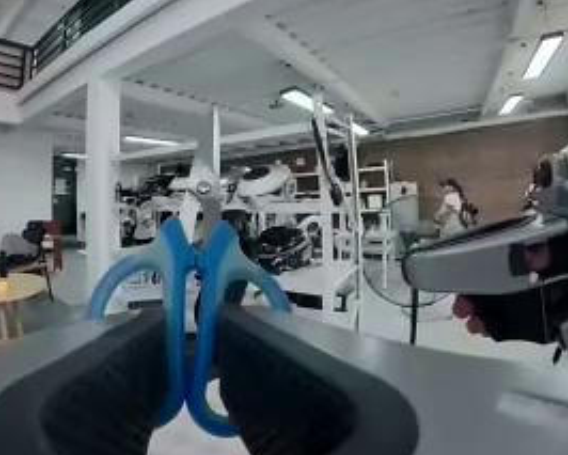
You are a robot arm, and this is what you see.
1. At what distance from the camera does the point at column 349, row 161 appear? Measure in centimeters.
207.6 cm or so.
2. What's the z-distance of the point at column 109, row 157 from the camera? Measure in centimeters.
Its depth is about 245.3 cm.
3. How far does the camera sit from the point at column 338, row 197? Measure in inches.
About 63.4 in from the camera.
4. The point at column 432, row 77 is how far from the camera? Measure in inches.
153.4 in.
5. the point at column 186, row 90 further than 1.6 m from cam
Yes.
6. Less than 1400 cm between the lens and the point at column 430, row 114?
Yes.
